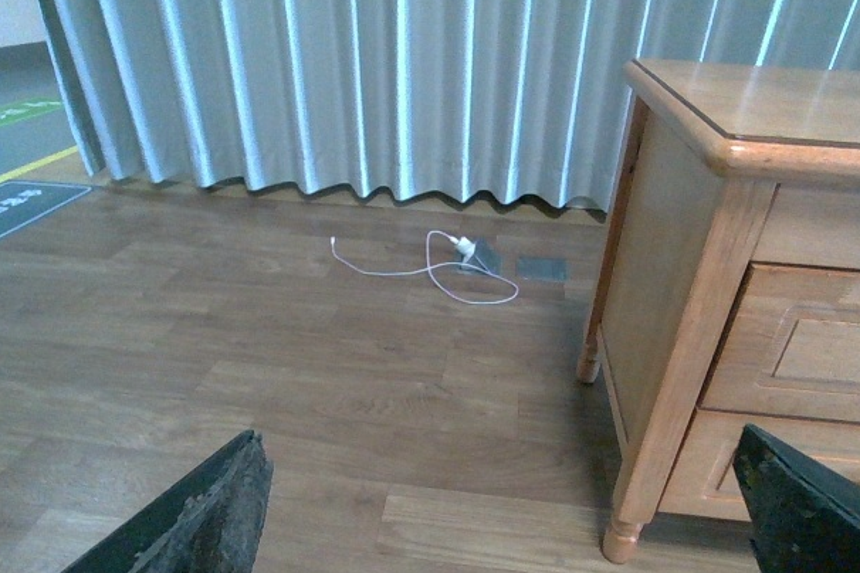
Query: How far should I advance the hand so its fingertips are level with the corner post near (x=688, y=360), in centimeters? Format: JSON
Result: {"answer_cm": 33.8}
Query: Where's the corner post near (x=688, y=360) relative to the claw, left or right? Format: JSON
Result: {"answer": "right"}
